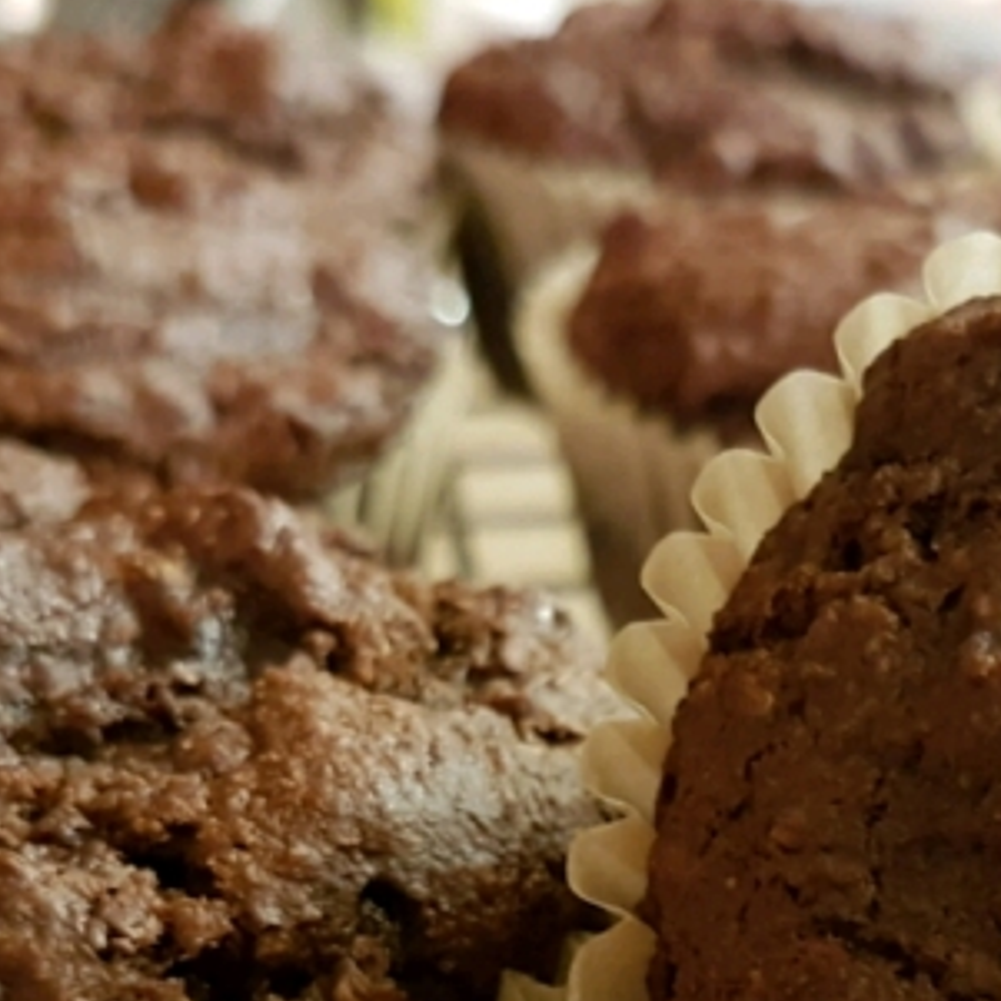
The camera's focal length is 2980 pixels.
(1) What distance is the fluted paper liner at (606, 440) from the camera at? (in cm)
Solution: 29.4
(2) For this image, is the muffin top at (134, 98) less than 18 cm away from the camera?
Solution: No
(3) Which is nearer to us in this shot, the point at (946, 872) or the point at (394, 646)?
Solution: point at (946, 872)
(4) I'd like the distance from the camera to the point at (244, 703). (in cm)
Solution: 22.3
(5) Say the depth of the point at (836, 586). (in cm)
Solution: 20.7
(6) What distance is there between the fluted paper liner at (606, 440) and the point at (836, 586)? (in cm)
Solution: 9.2
